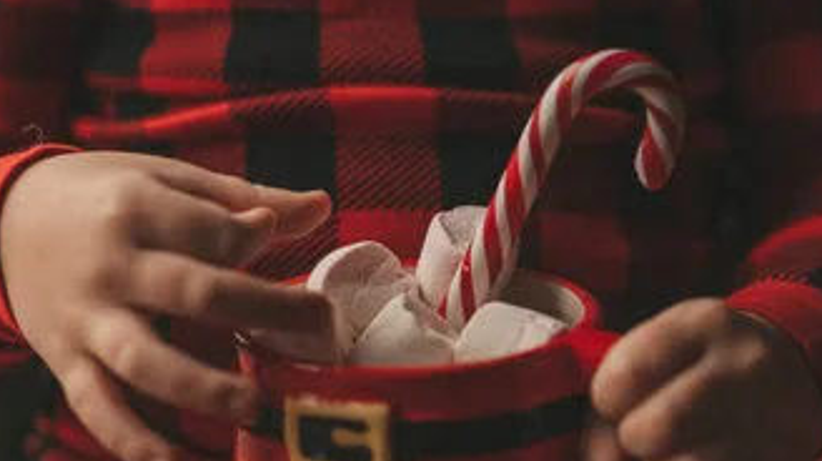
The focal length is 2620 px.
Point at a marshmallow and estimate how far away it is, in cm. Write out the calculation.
Position in the image: (504, 331)
Endpoints: (454, 347), (565, 324)
Span in pixels = √((565 − 454)² + (347 − 324)²) = 113 px
Actual span ≈ 3.0 cm
Depth = focal length × actual span ÷ span in pixels = 2620 × 3.0 ÷ 113 = 69.6 cm
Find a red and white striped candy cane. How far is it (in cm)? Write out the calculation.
Position in the image: (545, 151)
Endpoints: (442, 311), (657, 63)
Span in pixels = √((657 − 442)² + (311 − 63)²) = 328 px
Actual span ≈ 8.8 cm
Depth = focal length × actual span ÷ span in pixels = 2620 × 8.8 ÷ 328 = 70.3 cm
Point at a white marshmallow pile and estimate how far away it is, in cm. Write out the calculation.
Position in the image: (412, 306)
Endpoints: (271, 339), (565, 324)
Span in pixels = √((565 − 271)² + (339 − 324)²) = 294 px
Actual span ≈ 7.9 cm
Depth = focal length × actual span ÷ span in pixels = 2620 × 7.9 ÷ 294 = 70.4 cm
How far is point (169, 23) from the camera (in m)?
0.848
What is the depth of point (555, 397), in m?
0.685
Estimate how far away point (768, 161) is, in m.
0.900
